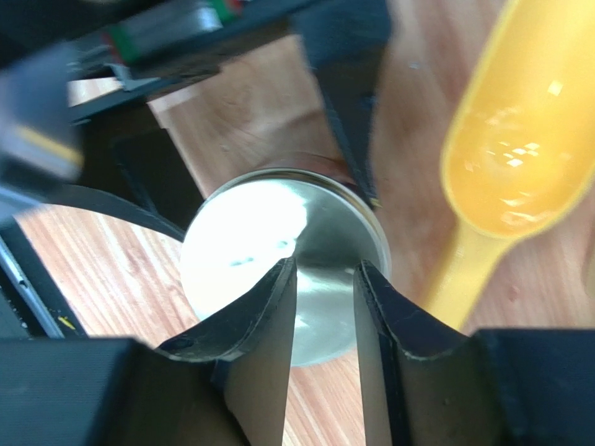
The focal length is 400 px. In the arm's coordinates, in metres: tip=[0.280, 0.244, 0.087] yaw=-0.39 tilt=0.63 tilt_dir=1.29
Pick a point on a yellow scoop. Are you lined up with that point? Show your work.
Yellow scoop: at (573, 64)
Going straight down, the gripper lands at: (323, 264)
Error right in the picture ~ 0.096 m
Error up in the picture ~ 0.073 m
Picture right, in the arm's axes = (cos(yaw), sin(yaw)) = (cos(-0.39), sin(-0.39)) = (0.925, -0.380)
Picture up, in the arm's axes = (-sin(yaw), cos(yaw)) = (0.380, 0.925)
Move = error right * picture right + error up * picture up = 0.096 * (0.925, -0.380) + 0.073 * (0.380, 0.925) = (0.117, 0.031) m
Target = tip + move = (0.280, 0.244) + (0.117, 0.031) = (0.397, 0.275) m
Distance to move = sqrt(0.117**2 + 0.031**2) = 0.121 m
Lined up (within 0.02 m)? 0.121 >= 0.02, so no
